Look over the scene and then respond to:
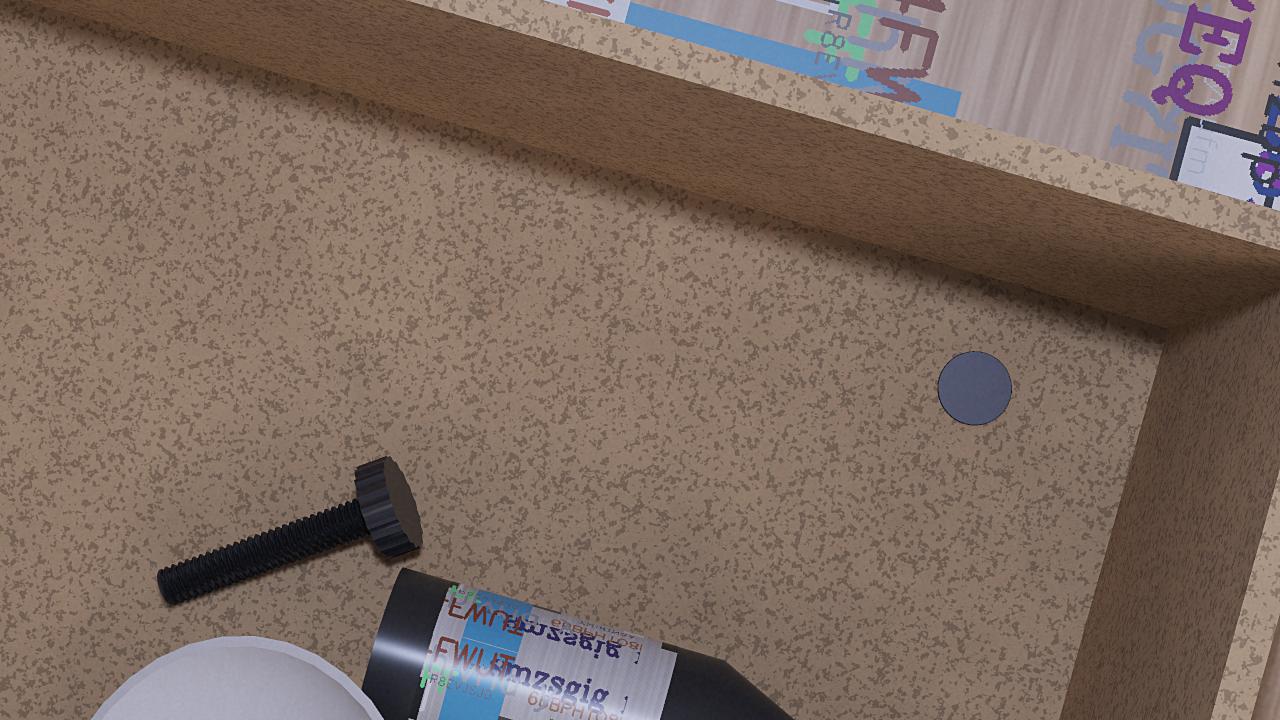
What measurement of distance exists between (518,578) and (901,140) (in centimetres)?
25.9

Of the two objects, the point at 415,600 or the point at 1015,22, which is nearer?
the point at 415,600

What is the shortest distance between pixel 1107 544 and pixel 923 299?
0.091 m

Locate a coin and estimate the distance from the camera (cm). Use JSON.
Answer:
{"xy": [974, 388], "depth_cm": 90.0}

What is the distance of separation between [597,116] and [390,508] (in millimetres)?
143

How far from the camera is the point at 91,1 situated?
86.3 cm

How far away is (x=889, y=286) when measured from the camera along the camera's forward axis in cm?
90.4

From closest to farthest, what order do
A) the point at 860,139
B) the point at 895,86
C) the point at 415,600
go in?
the point at 860,139 → the point at 415,600 → the point at 895,86

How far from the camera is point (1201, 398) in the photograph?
2.663 ft

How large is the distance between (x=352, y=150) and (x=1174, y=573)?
28.4cm

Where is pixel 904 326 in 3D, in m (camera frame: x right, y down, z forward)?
(0.079, -0.010, 0.903)

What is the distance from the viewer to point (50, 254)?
0.904 m

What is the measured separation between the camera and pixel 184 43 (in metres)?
0.901

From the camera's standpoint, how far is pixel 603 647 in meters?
0.856

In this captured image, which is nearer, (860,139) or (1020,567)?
(860,139)

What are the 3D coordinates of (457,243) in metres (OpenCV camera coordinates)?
(-0.055, -0.035, 0.904)

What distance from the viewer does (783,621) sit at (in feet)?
2.947

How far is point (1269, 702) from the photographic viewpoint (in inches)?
35.43
